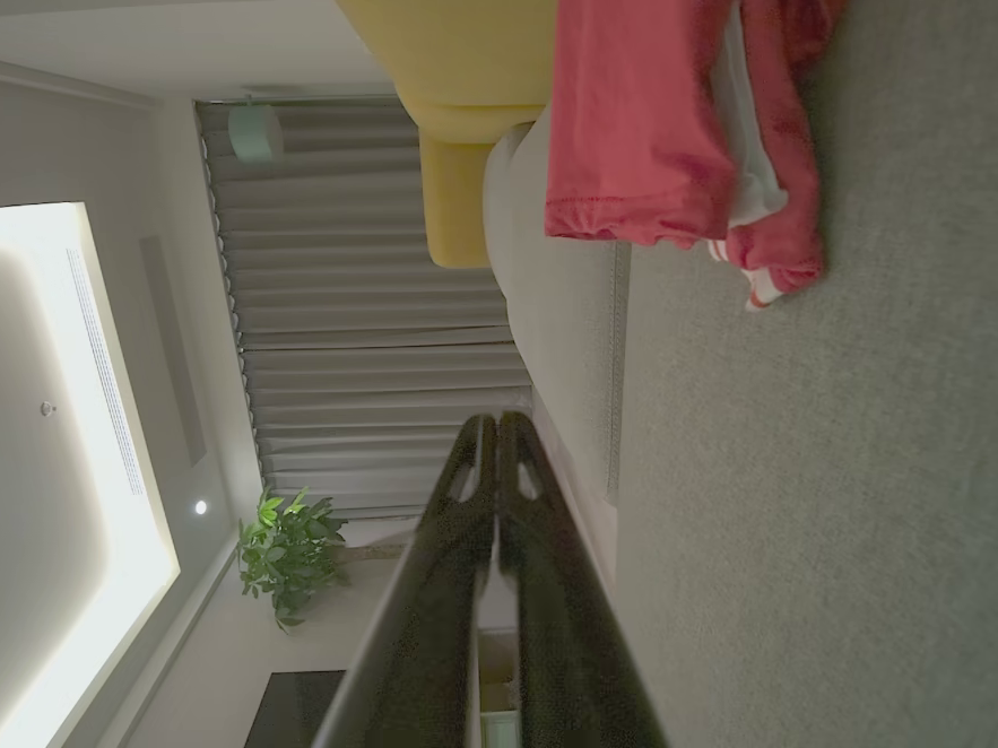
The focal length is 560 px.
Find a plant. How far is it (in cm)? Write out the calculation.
Location: (288, 546)
Endpoints: (243, 593), (332, 516)
Apparent size = √((332 − 243)² + (593 − 516)²) = 118 px
Actual size ≈ 70.9 cm
Depth = focal length × actual size ÷ apparent size = 560 × 70.9 ÷ 118 = 336.5 cm
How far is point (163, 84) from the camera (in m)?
2.713
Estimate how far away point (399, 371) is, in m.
3.904
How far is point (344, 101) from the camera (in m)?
3.303
